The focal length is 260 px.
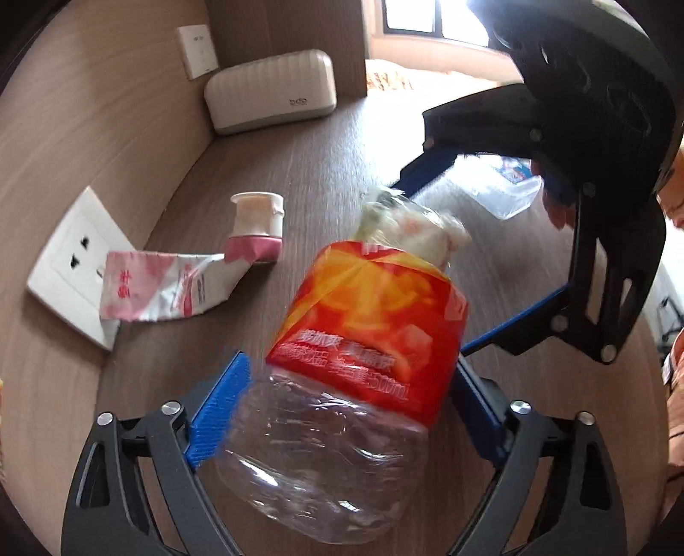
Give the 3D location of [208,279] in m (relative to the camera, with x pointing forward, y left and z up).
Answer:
(0.144, 0.080, 0.004)

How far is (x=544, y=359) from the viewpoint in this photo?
109 millimetres

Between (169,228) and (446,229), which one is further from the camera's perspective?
(169,228)

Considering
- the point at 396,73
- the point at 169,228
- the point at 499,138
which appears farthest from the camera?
the point at 396,73

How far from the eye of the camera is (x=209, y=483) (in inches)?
3.50

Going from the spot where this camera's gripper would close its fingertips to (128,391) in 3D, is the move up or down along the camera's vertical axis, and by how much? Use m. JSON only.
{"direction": "down", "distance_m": 0.031}

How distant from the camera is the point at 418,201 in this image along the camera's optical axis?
0.599 feet

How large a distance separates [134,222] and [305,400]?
0.212 meters

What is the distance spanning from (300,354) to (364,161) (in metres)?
0.199

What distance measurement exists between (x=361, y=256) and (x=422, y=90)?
5.269 ft

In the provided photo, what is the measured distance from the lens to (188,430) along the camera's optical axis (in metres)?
0.064

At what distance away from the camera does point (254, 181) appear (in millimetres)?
218

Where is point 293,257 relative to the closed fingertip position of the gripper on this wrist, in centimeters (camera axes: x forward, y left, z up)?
(3.1, 3.1, 5.3)

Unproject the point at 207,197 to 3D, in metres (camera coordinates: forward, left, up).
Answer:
(0.213, 0.127, 0.083)

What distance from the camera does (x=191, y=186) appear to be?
0.230m

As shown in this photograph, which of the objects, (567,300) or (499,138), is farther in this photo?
(499,138)

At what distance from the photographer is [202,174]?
242 millimetres

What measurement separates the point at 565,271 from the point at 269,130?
351 millimetres

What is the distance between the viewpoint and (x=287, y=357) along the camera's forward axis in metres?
0.078

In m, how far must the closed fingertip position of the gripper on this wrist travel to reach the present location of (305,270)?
0.055

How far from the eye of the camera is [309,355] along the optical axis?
0.077 m

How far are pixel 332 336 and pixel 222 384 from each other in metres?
0.048

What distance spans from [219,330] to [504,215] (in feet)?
0.678

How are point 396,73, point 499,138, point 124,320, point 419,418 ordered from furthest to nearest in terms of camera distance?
point 396,73 > point 124,320 > point 499,138 > point 419,418

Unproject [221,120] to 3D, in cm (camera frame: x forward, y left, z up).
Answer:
(27.1, 16.0, 22.0)

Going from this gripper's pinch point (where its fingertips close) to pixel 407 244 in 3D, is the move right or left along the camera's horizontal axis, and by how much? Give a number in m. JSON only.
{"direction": "right", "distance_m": 0.028}

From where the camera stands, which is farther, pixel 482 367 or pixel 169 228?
pixel 169 228
